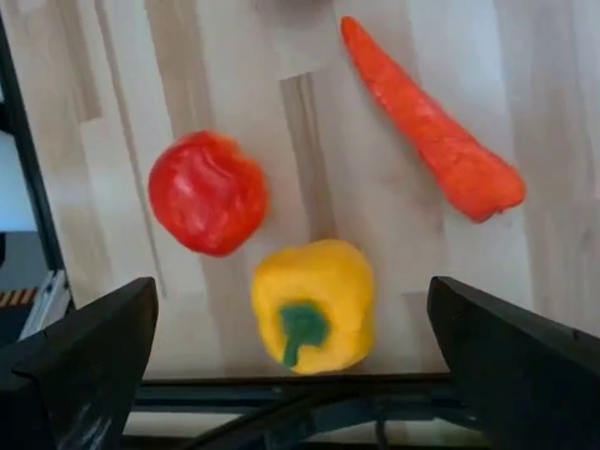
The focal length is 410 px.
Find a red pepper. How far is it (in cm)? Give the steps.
Pixel: (208, 191)
Edge pixels: (165, 150), (250, 235)
Apparent span = √((250 − 165)² + (235 − 150)²) = 120 px
True span ≈ 7.7 cm
Depth = focal length × true span ÷ apparent span = 410 × 7.7 ÷ 120 = 26.3 cm
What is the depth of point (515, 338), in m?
0.07
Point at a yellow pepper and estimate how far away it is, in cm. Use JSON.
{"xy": [313, 304], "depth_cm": 21.2}
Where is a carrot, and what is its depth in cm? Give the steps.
Pixel: (429, 123)
Edge pixels: (354, 66), (508, 209)
Apparent span = √((508 − 354)² + (209 − 66)²) = 210 px
True span ≈ 11.8 cm
Depth = focal length × true span ÷ apparent span = 410 × 11.8 ÷ 210 = 23.0 cm
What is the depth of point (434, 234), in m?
0.26
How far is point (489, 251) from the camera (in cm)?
24.5
